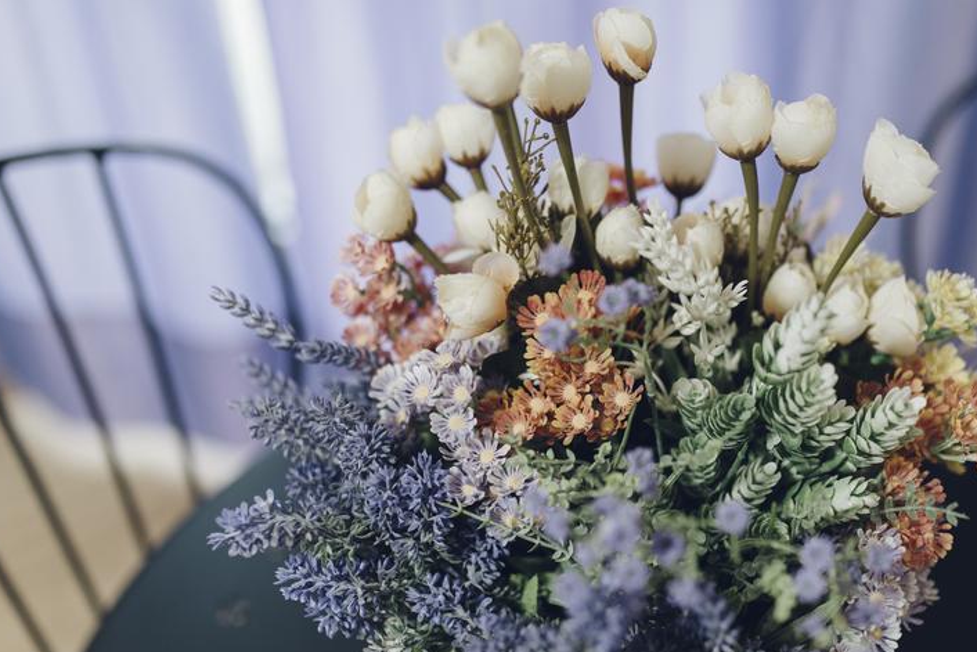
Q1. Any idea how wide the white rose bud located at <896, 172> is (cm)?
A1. 3.5 centimeters

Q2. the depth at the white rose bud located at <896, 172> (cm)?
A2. 55.7 centimeters

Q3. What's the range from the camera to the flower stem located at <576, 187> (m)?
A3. 0.592 meters

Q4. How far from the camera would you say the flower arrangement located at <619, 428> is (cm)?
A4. 59.4 centimeters

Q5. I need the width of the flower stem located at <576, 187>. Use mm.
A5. 4 millimeters

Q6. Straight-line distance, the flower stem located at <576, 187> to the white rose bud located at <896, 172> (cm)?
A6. 14.6 centimeters

